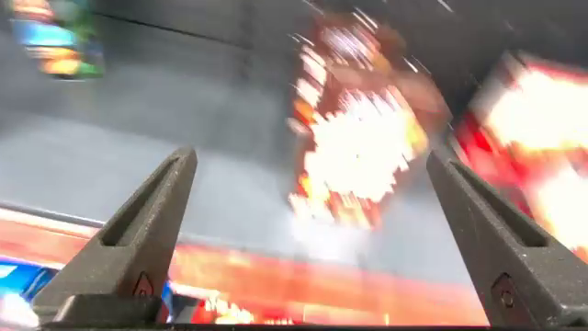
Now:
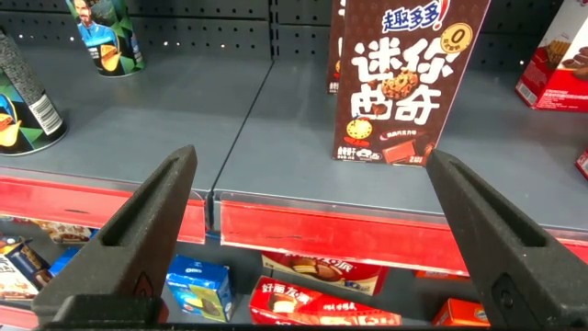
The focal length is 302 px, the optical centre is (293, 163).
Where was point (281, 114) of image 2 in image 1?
[243, 150]
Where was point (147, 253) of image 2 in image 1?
on the gripper
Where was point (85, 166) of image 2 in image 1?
[21, 196]
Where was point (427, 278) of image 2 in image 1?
hidden
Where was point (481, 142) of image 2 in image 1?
[423, 201]
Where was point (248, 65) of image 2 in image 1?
[213, 85]
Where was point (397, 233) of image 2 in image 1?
[342, 291]
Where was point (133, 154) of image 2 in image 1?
[80, 184]
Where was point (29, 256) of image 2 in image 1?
out of view
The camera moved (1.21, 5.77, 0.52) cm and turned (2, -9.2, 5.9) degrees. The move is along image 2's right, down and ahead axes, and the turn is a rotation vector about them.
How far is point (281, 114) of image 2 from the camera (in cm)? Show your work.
In image 1: (243, 150)
Lens distortion: small
With the camera's turn undone = (243, 150) rotated by (-2, 9.2, -5.9) degrees = (291, 163)
Shift in y = 163 − 114 = 49 px
Pixels from centre = 163 − 163 = 0 px
Depth = (focal length × move down − pixels from centre × move ahead) / shift = (302 × 5.77 − 0 × 0.52) / 49 = (1742.54 − 0) / 49 = 1742.54 / 49 = 35.6 cm
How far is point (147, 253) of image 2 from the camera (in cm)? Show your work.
In image 1: it moves with the camera, so can't triangulate
Depth by eye ≈ 7.8 cm
